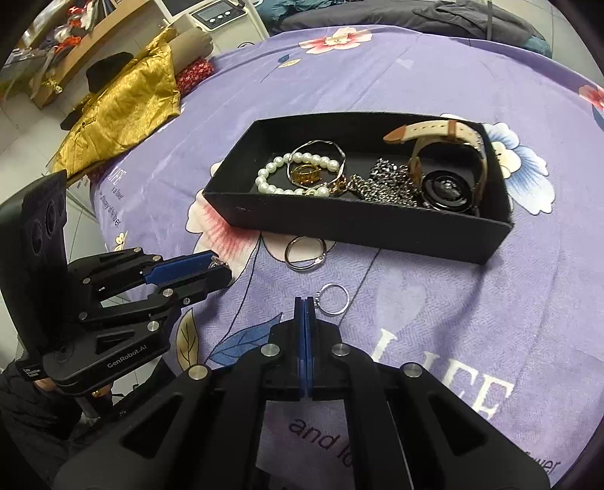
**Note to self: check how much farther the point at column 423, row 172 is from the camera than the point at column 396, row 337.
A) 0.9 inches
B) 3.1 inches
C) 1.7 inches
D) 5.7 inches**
C

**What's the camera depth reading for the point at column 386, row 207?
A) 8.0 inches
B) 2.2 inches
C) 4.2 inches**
C

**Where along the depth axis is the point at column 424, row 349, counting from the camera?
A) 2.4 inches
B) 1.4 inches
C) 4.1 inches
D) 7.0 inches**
C

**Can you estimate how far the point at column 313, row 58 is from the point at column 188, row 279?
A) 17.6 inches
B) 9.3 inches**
A

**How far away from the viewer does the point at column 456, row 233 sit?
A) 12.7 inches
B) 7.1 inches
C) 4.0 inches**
C

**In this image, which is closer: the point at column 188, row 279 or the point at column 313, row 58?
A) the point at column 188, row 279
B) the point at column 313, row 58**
A

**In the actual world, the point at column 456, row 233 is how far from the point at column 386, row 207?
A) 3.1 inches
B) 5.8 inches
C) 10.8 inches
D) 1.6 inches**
D

